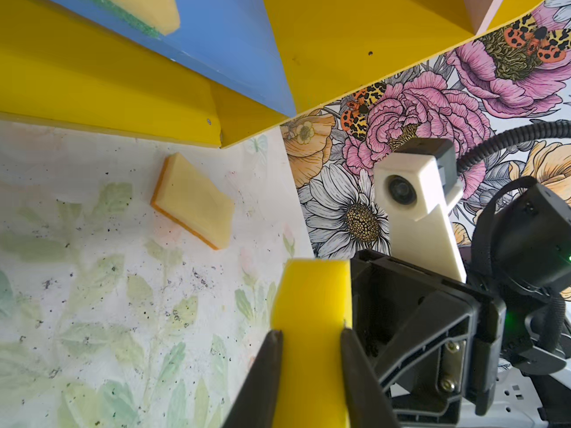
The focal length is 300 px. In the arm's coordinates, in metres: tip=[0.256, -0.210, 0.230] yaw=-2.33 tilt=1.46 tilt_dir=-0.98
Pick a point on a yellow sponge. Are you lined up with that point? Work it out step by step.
Yellow sponge: at (311, 308)
Going straight down, the gripper lands at: (309, 350)
Offset right in the image ~ -0.003 m
Offset up in the image ~ 0.011 m
Image right, in the arm's axes = (cos(yaw), sin(yaw)) = (cos(-2.33), sin(-2.33)) = (-0.688, -0.725)
Image up, in the arm's axes = (-sin(yaw), cos(yaw)) = (0.725, -0.688)
Move = offset right * image right + offset up * image up = -0.003 * (-0.688, -0.725) + 0.011 * (0.725, -0.688) = (0.010, -0.005) m
Goal = tip + move = (0.256, -0.210) + (0.010, -0.005) = (0.266, -0.215) m
Length of the move = sqrt(0.010**2 + (-0.005)**2) = 0.011 m
Lined up (within 0.02 m)? 0.011 < 0.02, so yes
